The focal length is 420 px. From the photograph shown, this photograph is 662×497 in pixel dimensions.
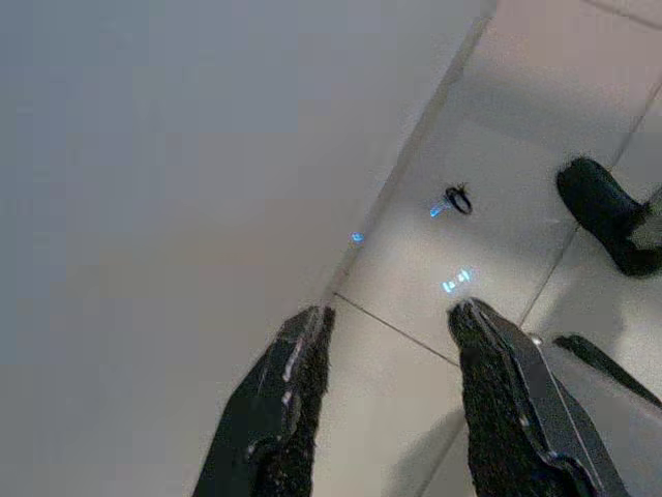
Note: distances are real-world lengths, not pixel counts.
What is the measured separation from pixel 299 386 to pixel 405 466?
2.217 feet

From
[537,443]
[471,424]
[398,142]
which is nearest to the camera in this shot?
[537,443]

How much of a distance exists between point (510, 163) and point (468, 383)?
626 millimetres

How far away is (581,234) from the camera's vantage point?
0.638 meters

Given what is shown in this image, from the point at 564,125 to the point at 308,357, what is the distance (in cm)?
68.7

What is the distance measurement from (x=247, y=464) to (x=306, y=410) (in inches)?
0.93

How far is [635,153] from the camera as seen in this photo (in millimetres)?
619

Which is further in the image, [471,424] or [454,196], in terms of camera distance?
[454,196]

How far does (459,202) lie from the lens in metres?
0.668

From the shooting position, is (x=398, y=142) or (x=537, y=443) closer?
(x=537, y=443)

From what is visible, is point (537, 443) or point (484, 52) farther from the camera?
point (484, 52)

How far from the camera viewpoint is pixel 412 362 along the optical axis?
67.7 centimetres

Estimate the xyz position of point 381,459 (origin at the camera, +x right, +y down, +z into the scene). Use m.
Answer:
(0.076, 0.340, 0.675)

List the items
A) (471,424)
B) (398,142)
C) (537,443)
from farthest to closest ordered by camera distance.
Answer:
(398,142), (471,424), (537,443)

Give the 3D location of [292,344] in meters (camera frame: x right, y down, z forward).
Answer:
(-0.009, 0.020, 0.089)

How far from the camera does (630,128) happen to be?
2.033 feet

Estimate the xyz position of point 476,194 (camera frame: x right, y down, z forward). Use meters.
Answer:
(0.224, -0.084, 0.663)

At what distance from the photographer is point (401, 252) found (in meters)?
0.683

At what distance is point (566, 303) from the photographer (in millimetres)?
640

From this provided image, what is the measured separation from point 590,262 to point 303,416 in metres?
0.677

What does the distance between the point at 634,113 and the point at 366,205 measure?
429mm

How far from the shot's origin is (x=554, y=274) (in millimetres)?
646

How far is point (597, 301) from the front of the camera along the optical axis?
630 mm
